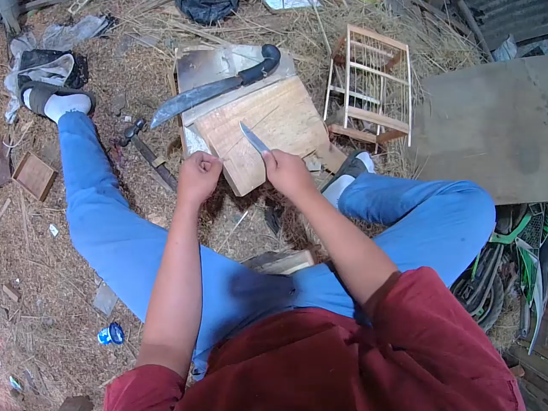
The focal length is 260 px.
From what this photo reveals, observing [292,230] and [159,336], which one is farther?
[292,230]

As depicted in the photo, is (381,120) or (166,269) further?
(381,120)

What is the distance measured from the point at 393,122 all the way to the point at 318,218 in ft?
1.37

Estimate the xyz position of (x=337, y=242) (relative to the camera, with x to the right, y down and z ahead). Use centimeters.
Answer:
(10.7, 5.9, 42.5)

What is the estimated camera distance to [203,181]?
463 mm

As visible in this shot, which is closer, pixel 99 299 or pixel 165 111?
pixel 165 111

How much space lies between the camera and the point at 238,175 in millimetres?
555

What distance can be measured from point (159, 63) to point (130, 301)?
70.9 cm

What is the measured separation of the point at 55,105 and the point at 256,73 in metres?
0.61

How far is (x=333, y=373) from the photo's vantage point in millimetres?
198

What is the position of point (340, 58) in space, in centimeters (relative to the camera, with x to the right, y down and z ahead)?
(25.6, -54.0, 83.1)

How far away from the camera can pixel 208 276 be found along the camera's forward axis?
44.7 centimetres

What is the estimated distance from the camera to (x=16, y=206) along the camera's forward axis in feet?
1.87

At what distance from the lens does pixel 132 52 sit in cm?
66.3

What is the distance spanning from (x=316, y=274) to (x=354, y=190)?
1.029ft

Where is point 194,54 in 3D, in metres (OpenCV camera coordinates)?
(-0.173, -0.363, 0.523)

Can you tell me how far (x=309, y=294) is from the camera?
42.5 cm

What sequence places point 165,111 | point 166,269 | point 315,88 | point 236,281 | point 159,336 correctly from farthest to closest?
point 315,88 → point 165,111 → point 236,281 → point 166,269 → point 159,336

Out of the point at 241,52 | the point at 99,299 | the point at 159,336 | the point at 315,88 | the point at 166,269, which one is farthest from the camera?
the point at 315,88

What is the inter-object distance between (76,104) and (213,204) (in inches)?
21.15

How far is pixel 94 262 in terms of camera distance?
1.337 feet

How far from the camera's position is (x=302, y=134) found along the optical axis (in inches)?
24.67

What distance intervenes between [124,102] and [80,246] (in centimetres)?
51.5
